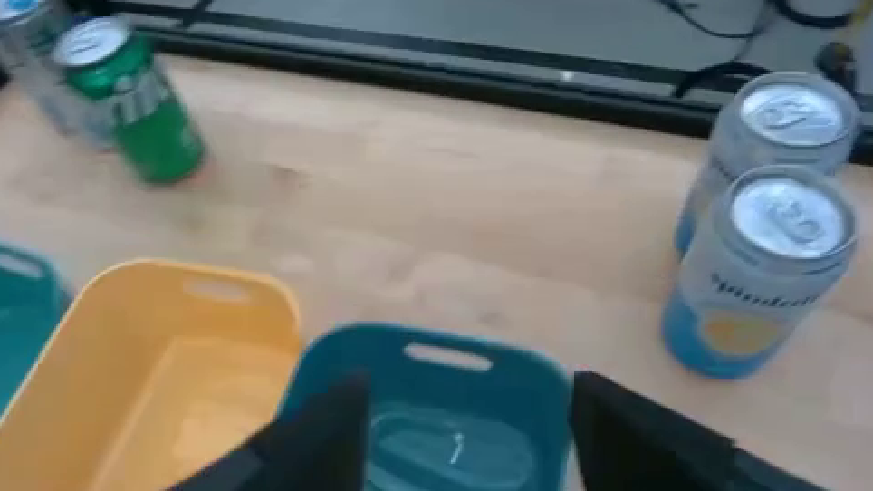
Is a left pan the correct fix for the yellow bin at pixel [158, 377] being off-centre?

yes

Of the two upright gridlines in a rule-of-thirds overlay, which one, left or right, is more distant from the yellow bin at pixel [158, 377]?

right

